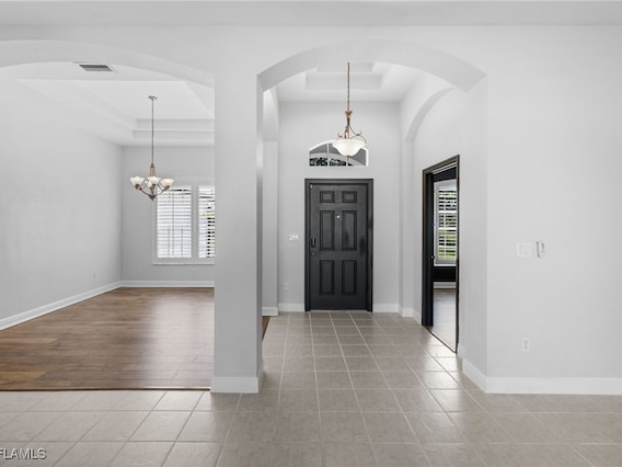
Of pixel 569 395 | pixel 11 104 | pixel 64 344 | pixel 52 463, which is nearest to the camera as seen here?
pixel 52 463

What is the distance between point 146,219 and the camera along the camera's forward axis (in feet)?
30.0

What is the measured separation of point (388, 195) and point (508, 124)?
3157mm

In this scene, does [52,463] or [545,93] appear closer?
[52,463]

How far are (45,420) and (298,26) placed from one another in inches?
140

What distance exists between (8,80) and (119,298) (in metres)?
4.01

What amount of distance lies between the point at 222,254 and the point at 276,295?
2924 millimetres

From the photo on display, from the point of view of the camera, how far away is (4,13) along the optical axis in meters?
3.18

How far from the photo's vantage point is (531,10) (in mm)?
3075

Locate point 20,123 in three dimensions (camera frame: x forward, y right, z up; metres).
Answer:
(5.74, -4.07, 1.54)

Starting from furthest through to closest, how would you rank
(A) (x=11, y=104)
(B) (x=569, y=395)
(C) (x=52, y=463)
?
(A) (x=11, y=104) → (B) (x=569, y=395) → (C) (x=52, y=463)

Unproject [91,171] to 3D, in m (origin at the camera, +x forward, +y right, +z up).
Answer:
(7.81, -4.20, 1.18)

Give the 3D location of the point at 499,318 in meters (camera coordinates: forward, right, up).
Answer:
(3.33, 1.58, -0.71)

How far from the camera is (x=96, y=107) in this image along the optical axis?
22.5 ft

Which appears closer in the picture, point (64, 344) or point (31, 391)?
point (31, 391)

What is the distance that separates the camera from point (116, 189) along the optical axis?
8851 mm

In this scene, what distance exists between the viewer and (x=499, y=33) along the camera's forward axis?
3.34 meters

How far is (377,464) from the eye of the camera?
2.31m

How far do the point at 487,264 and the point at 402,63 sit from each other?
199cm

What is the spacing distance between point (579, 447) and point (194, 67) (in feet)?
12.8

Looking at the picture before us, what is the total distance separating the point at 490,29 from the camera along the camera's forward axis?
334 centimetres

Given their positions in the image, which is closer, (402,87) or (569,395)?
(569,395)

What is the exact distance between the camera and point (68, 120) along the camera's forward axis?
22.5 ft
